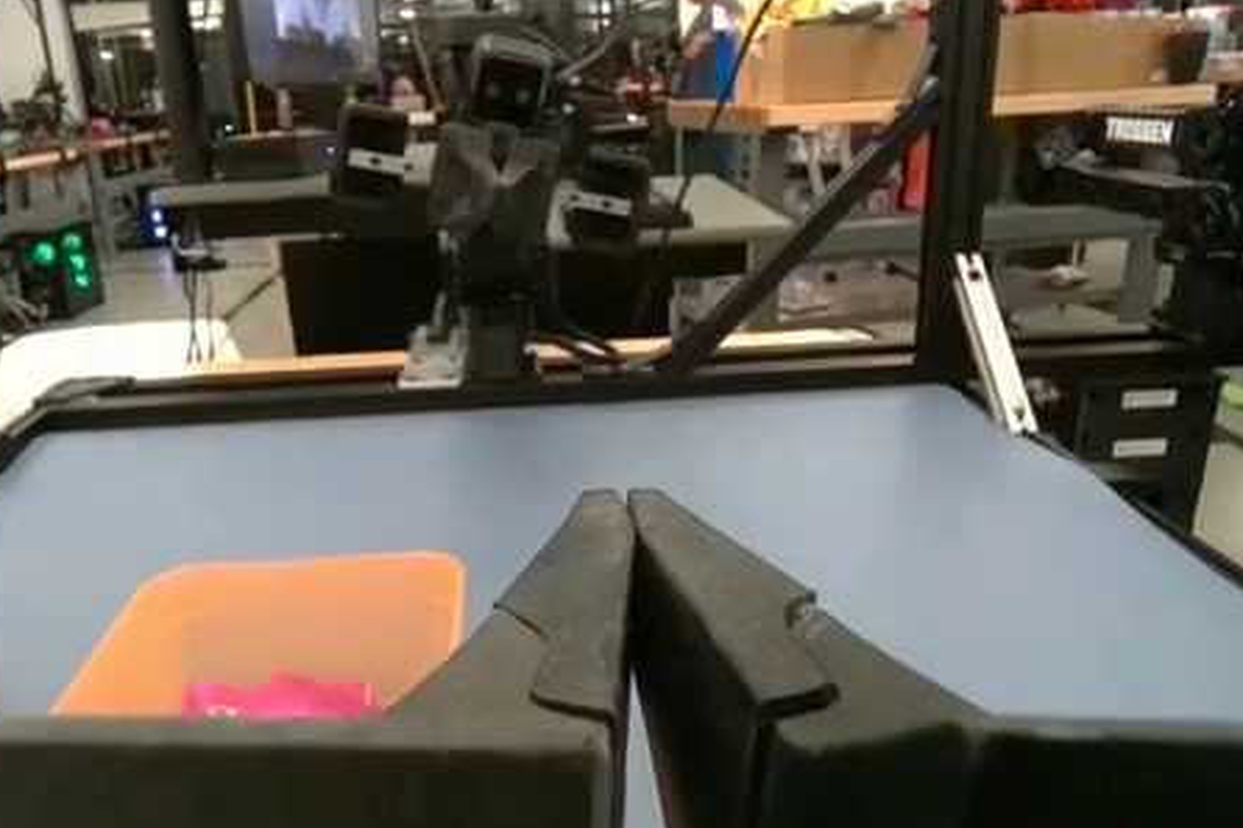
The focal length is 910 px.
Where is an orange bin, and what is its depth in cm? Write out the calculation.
Position in the image: (344, 617)
Endpoints: (98, 644), (460, 625)
Apparent size = √((460 - 98)² + (644 - 625)²) = 362 px
Physical size ≈ 13.3 cm
Distance = focal length · physical size / apparent size = 910 · 13.3 / 362 = 33.4 cm
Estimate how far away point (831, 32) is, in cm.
213.8
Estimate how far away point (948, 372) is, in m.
0.730
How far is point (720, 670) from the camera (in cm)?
7.1
